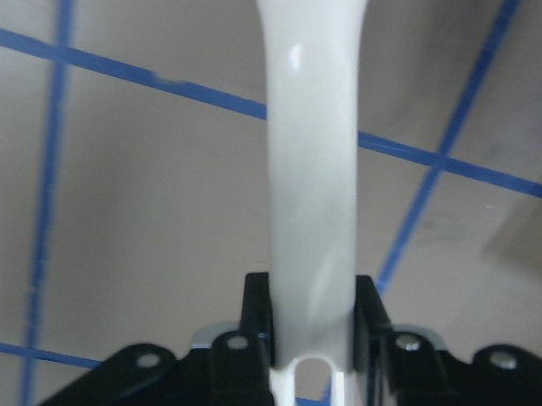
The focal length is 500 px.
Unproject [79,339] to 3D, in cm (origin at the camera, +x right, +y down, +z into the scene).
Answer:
(-13.7, 9.7, 36.3)

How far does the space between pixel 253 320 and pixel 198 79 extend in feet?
0.619

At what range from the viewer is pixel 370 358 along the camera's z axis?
130mm

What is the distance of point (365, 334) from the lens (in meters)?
0.129

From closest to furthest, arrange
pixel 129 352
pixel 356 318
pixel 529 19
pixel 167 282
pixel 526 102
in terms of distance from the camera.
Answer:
pixel 129 352
pixel 356 318
pixel 529 19
pixel 526 102
pixel 167 282

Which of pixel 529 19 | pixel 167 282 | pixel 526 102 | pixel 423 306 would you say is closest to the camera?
pixel 529 19

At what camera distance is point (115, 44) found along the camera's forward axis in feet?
0.880

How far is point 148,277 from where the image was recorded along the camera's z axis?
34.4cm

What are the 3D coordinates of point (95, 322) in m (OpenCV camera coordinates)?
(-0.124, 0.085, 0.358)

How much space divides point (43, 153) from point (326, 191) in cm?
22.1

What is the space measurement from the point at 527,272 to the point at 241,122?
0.797 feet

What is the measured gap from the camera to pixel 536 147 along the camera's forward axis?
322 mm

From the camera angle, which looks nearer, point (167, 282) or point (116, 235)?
point (116, 235)

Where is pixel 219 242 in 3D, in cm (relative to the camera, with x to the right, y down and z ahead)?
(-3.5, 2.6, 33.5)

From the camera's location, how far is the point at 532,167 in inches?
12.97

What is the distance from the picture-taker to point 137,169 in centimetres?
30.4

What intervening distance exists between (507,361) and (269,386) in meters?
0.051

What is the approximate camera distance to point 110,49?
26.9cm

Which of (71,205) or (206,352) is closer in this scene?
(206,352)

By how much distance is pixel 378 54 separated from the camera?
0.931 feet

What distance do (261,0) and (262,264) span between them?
241 millimetres

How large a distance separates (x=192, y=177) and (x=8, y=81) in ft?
0.375
